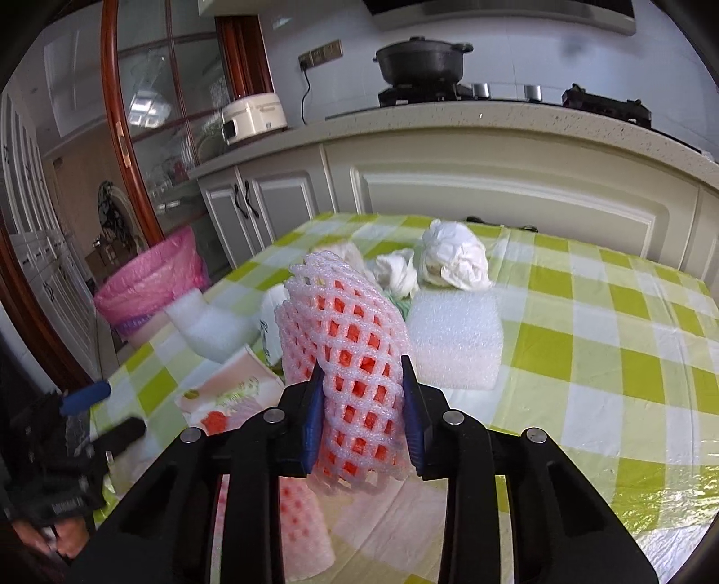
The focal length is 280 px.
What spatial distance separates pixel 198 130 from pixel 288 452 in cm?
149.4

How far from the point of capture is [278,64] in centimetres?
99.9

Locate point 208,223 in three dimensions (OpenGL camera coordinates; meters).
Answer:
(-0.782, 0.374, -1.224)

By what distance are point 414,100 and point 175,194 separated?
1114mm

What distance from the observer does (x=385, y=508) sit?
134mm

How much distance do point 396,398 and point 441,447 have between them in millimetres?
34

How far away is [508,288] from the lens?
0.909ft

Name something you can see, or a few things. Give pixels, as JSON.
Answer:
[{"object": "foam net", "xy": [354, 359]}]

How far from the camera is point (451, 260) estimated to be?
24.5cm

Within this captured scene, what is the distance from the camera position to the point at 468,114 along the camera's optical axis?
1.046ft

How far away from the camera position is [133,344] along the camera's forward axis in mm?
355

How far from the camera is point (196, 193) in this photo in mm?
1121

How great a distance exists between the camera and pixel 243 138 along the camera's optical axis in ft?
3.039

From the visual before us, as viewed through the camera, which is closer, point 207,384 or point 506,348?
point 207,384

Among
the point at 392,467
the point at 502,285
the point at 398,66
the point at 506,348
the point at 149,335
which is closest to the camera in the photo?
the point at 392,467

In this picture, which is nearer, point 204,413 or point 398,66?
point 204,413

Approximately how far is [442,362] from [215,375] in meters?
0.164

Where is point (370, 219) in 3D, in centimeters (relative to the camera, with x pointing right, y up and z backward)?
(1.7, 14.3, -50.6)
